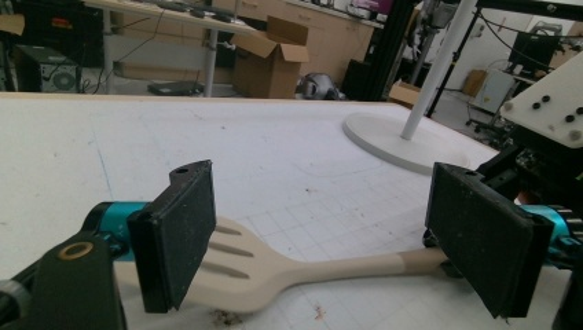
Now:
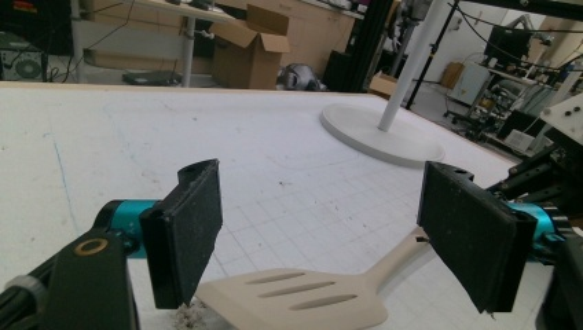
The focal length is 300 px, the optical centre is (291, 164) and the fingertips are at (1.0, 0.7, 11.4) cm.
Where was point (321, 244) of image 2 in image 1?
[348, 249]
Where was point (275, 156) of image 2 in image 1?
[301, 163]
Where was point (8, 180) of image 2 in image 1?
[61, 184]
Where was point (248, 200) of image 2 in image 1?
[276, 205]
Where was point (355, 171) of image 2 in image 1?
[379, 179]
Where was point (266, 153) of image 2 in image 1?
[291, 160]
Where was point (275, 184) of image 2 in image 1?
[302, 191]
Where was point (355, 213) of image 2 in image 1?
[381, 221]
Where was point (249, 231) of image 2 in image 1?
[279, 236]
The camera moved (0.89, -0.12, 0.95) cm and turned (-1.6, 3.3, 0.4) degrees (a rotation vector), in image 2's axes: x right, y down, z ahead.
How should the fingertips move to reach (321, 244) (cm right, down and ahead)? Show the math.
Match in image 1: (348, 249)
Lens distortion: small
Without the rotation = (348, 249) rotated by (1.6, -3.3, -0.4) degrees = (330, 239)
Shift in x = 330 − 321 = 9 px, too small to triangulate
Estimated depth ≈ 24.0 cm
Right of the camera = (x − centre x) × depth ÷ focal length = (321 − 291) × 24.0 ÷ 300 = 2.4 cm
Down from the camera = (y − centre y) × depth ÷ focal length = (244 − 164) × 24.0 ÷ 300 = 6.4 cm
Offset = (right, down, depth) − fingertips = (2.4, 6.4, 24.0) − (1.0, 0.7, 11.4) = (1.4, 5.7, 12.6) cm
Is that point where the fingertips would close? no
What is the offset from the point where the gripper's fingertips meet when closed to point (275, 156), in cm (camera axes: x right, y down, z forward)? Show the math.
Match in image 1: (301, 163)
Lens distortion: small
Without the rotation = (301, 163) rotated by (1.6, -3.3, -0.4) degrees = (284, 155)
Shift in x = 284 − 275 = 9 px, too small to triangulate
Estimated depth ≈ 34.8 cm
Right of the camera = (x − centre x) × depth ÷ focal length = (275 − 291) × 34.8 ÷ 300 = -1.9 cm
Down from the camera = (y − centre y) × depth ÷ focal length = (156 − 164) × 34.8 ÷ 300 = -0.9 cm
Offset = (right, down, depth) − fingertips = (-1.9, -0.9, 34.8) − (1.0, 0.7, 11.4) = (-2.9, -1.6, 23.4) cm
Is that point where the fingertips would close? no
